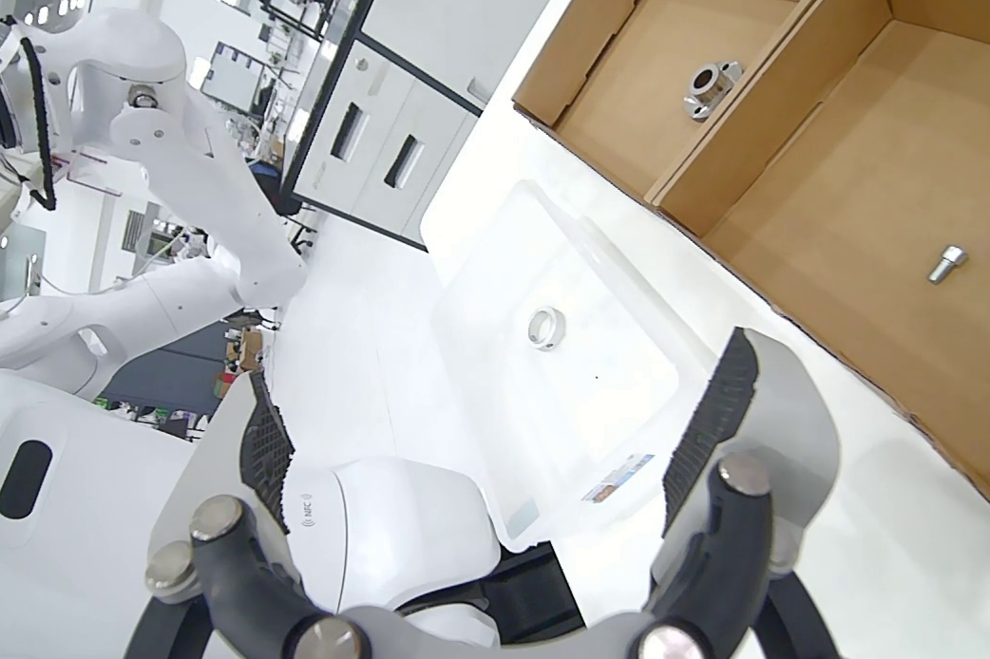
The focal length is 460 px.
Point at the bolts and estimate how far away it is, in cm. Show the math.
Pixel: (947, 266)
Opposite edges: (929, 281), (962, 248)
Size in the image = √((962 − 929)² + (281 − 248)²) = 47 px
Actual size ≈ 2.4 cm
Depth = focal length × actual size ÷ size in the image = 460 × 2.4 ÷ 47 = 23.5 cm
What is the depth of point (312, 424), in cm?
368.8
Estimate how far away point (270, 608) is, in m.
0.063
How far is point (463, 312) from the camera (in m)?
0.550
